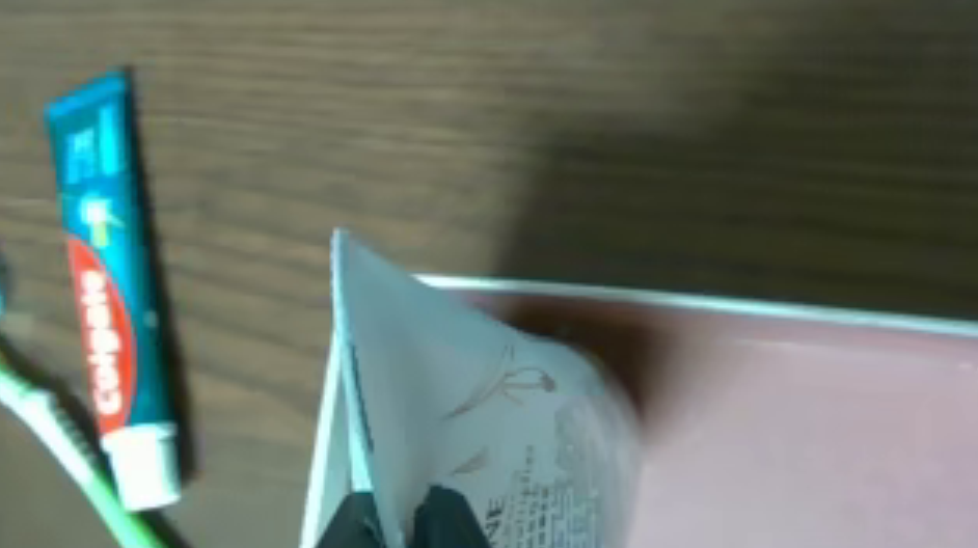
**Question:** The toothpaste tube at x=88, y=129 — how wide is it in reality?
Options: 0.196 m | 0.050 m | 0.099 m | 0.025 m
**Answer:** 0.025 m

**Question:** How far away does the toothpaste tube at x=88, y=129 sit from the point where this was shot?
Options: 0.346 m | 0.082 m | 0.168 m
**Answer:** 0.346 m

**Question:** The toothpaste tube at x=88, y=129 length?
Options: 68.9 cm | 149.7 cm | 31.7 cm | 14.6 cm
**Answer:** 14.6 cm

